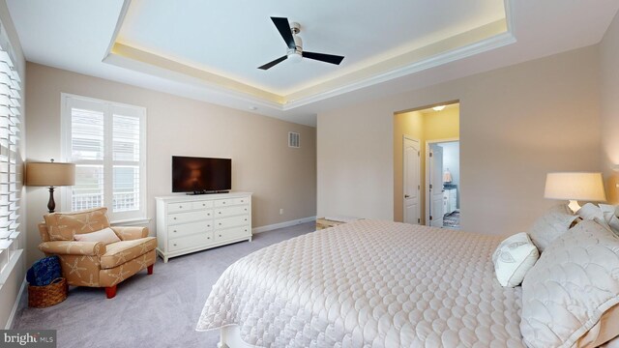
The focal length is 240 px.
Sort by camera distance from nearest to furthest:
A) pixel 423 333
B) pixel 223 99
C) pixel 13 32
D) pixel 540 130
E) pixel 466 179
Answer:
pixel 423 333 < pixel 13 32 < pixel 540 130 < pixel 466 179 < pixel 223 99

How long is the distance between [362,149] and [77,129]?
430cm

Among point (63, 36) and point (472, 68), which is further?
point (472, 68)

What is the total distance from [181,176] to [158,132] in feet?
2.55

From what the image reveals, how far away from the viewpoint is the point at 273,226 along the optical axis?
561 centimetres

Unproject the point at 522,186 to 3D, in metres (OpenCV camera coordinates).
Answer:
(2.60, 0.15, 2.94)

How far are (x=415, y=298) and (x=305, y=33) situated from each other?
9.24 ft

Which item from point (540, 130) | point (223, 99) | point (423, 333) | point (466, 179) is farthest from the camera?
point (223, 99)

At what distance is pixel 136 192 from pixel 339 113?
12.4ft

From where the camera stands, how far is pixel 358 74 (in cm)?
381

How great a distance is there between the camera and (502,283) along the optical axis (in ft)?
4.16

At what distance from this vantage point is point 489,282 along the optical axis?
1.30m

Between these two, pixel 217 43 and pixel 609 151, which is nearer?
pixel 609 151

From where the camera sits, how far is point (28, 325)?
79.1 inches

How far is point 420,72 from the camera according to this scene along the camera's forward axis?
10.5 ft

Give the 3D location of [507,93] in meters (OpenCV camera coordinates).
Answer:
(2.49, -1.02, 3.03)

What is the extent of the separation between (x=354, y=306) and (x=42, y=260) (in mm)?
3117

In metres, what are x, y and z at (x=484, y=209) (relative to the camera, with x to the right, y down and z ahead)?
(2.32, 0.47, 3.21)

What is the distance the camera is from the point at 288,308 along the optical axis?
1223 millimetres

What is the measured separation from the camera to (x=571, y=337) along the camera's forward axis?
2.56 ft

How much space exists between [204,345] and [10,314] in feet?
5.47

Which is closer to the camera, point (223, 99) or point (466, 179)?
point (466, 179)

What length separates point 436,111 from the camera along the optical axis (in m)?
5.04
